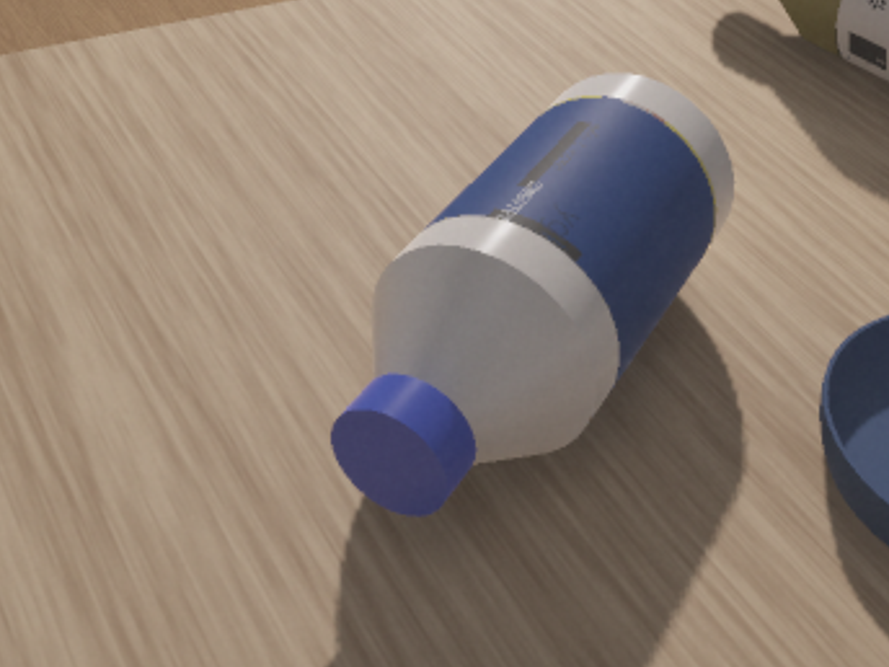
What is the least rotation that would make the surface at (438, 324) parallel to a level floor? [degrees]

35°

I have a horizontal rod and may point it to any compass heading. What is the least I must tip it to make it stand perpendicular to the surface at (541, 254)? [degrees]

72°

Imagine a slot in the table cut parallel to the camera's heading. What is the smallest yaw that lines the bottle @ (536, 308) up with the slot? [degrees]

28°

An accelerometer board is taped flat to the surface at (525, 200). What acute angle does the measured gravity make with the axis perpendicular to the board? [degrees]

5°

